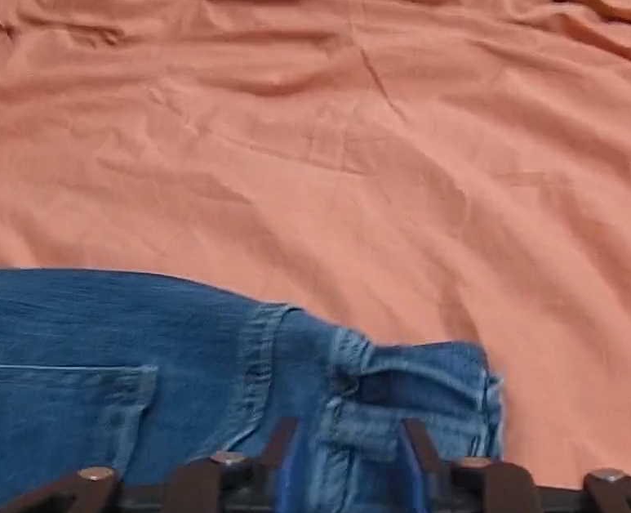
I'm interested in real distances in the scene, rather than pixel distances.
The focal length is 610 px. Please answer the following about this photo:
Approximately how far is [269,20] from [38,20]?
34.4 cm

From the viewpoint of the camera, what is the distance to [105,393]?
0.23 m

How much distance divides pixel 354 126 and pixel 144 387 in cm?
26.4

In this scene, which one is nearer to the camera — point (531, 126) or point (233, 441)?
point (233, 441)

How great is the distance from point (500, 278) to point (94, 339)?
0.20 metres

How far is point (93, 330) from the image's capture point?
257 mm

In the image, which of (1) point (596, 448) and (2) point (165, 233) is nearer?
(1) point (596, 448)

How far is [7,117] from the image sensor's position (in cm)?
51.4

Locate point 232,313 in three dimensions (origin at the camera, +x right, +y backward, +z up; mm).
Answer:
(-34, -243, -23)

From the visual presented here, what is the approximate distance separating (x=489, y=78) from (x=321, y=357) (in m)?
0.33

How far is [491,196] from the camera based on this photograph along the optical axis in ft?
1.15

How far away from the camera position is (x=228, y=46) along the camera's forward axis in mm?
572

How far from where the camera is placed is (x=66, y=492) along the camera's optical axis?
0.08 metres

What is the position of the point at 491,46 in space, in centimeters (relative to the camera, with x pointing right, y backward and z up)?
(14.9, -48.5, 18.2)

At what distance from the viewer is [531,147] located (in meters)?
0.39

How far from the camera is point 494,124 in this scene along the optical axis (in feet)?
1.38

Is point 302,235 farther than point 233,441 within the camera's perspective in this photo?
Yes
